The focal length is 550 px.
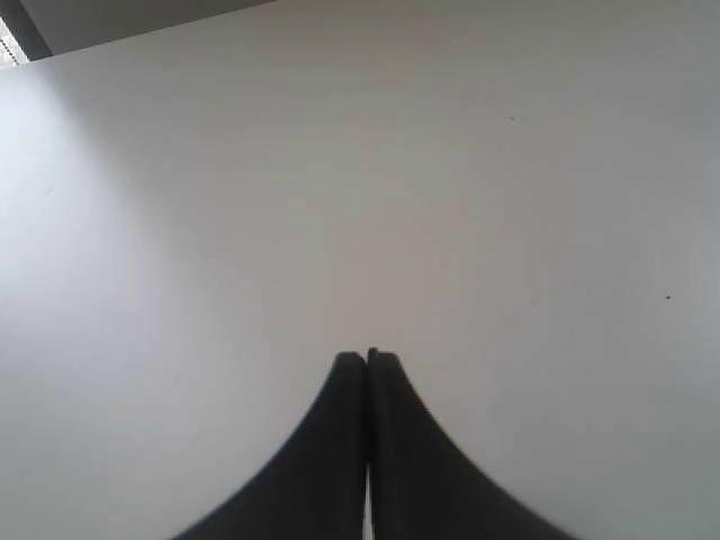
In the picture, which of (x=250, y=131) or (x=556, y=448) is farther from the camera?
(x=250, y=131)

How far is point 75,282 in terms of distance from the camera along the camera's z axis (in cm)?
34.0

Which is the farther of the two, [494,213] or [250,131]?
[250,131]

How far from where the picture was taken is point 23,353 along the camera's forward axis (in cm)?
30.3

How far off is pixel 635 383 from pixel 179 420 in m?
0.19

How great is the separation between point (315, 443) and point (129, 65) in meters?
0.62

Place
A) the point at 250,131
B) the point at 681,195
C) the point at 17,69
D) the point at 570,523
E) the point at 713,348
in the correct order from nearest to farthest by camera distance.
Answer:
the point at 570,523
the point at 713,348
the point at 681,195
the point at 250,131
the point at 17,69

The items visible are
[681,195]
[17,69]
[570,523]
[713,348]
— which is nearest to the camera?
[570,523]

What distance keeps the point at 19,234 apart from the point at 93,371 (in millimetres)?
168

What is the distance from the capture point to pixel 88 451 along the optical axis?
0.815 ft

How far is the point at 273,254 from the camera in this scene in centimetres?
32.4

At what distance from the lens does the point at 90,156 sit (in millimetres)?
462

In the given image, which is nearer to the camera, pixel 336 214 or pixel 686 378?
pixel 686 378

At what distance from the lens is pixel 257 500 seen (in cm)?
6.6

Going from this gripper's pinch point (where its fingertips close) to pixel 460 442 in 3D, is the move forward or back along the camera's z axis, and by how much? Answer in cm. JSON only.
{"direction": "forward", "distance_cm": 9.8}

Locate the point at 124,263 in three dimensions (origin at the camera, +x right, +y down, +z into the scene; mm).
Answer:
(-145, 12, 345)

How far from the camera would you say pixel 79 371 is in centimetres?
28.5

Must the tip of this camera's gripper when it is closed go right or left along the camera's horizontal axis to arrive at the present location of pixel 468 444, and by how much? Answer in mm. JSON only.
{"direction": "right", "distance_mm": 41}

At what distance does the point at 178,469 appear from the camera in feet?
0.77

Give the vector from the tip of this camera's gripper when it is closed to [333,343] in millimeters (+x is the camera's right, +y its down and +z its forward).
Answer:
(-14, 16, 147)

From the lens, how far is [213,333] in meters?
0.29

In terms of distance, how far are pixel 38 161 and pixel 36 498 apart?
1.070 ft

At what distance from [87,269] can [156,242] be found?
4.4 centimetres

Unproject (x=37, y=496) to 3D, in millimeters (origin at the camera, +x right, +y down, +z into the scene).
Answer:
(-136, 107, 236)

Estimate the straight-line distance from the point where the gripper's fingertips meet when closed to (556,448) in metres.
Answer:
0.12

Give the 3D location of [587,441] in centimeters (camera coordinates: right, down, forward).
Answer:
(8.6, 7.4, 20.9)

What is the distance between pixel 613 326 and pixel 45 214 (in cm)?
38.1
